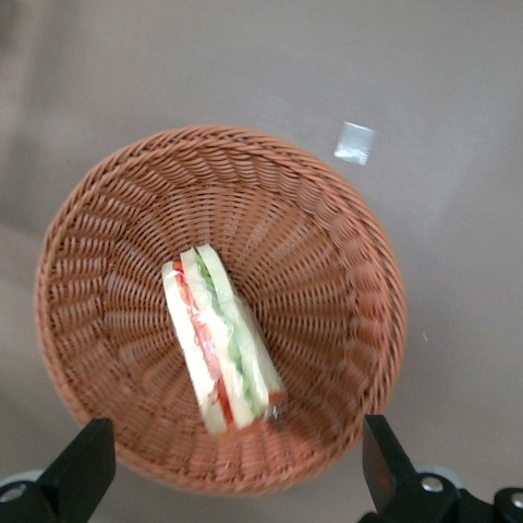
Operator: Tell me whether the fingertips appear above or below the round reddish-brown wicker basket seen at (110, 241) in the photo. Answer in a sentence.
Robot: In the photo, the fingertips are below the round reddish-brown wicker basket seen at (110, 241).
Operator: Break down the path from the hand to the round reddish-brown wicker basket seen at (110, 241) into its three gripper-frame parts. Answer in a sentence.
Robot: That's 12.4 centimeters left, 4.0 centimeters up and 21.7 centimeters forward.
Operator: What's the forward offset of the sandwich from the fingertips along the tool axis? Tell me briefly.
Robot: The sandwich: 13.3 centimeters.
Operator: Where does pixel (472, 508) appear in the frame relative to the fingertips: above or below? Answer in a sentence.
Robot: In the frame, pixel (472, 508) is below the fingertips.
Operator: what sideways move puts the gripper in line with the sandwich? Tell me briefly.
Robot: 2.1 centimeters left to line up with the sandwich.
